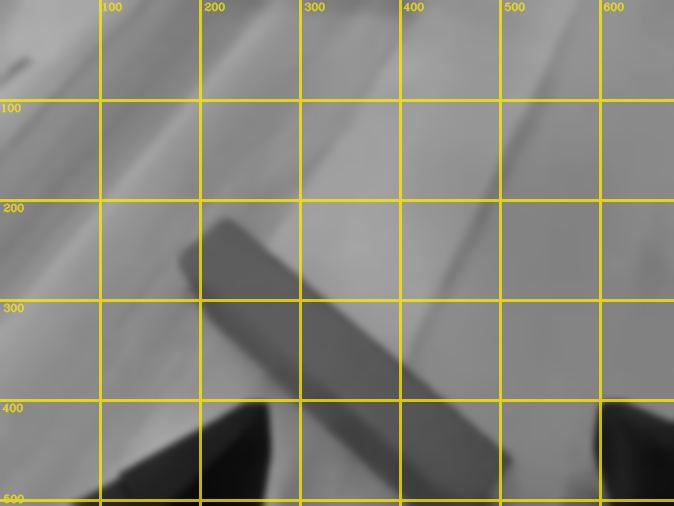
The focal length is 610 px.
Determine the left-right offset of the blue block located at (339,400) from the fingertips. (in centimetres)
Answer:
Left: 1.6 centimeters
